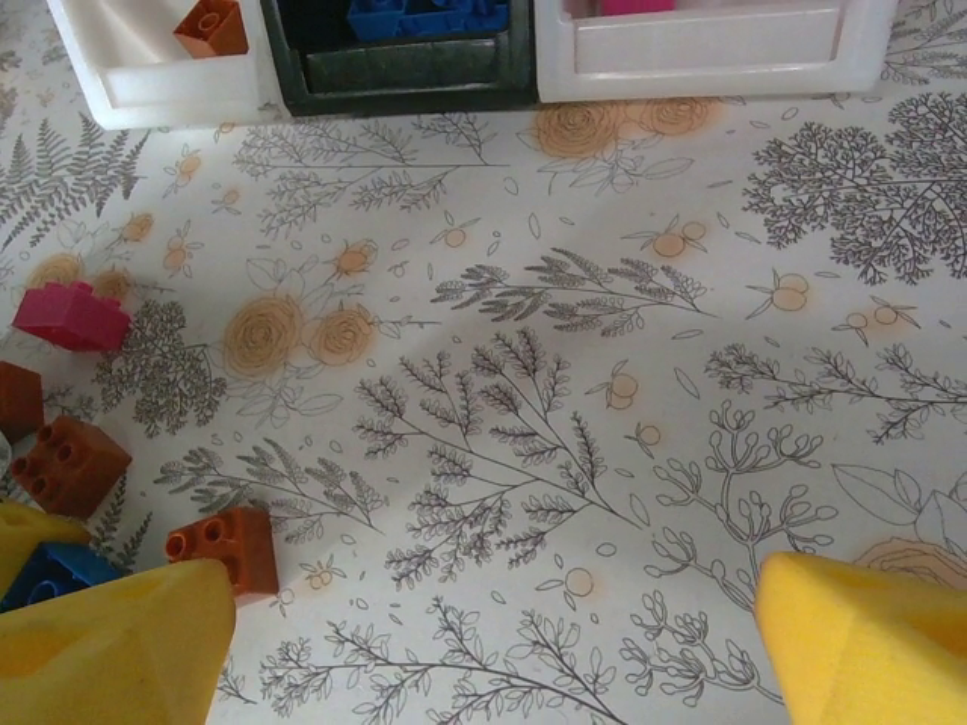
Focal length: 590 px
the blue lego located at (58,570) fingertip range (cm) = 21.4
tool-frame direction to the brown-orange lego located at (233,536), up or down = down
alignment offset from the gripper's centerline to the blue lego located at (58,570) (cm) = left 16.4, down 9.4
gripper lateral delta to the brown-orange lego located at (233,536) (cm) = left 9.2
